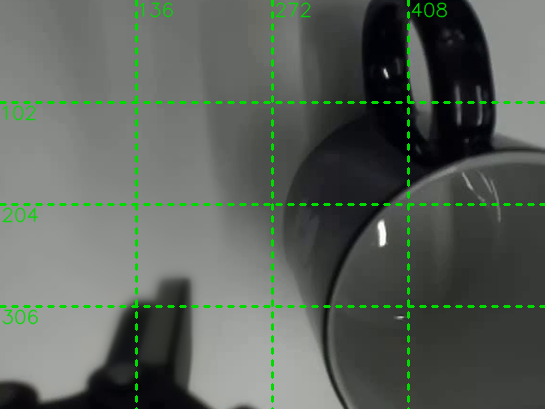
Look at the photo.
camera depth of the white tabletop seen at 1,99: 246 millimeters.
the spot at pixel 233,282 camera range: 269 millimeters.
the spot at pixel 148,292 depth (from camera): 267 millimeters.
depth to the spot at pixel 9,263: 259 millimeters.
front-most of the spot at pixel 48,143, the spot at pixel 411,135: The spot at pixel 411,135.
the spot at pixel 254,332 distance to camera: 274 millimeters.
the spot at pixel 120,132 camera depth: 253 millimeters.
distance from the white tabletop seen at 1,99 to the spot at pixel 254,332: 128 millimeters.
